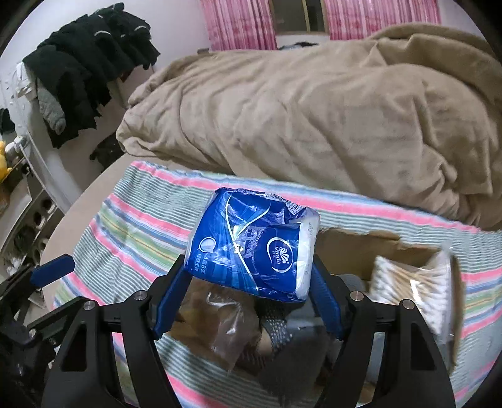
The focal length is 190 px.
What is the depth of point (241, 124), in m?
0.31
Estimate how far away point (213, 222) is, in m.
0.11
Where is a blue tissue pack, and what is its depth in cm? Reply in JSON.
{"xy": [251, 248], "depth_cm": 10.0}
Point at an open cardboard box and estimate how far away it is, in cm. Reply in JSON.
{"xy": [361, 248], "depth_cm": 14.4}
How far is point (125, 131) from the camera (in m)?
0.54
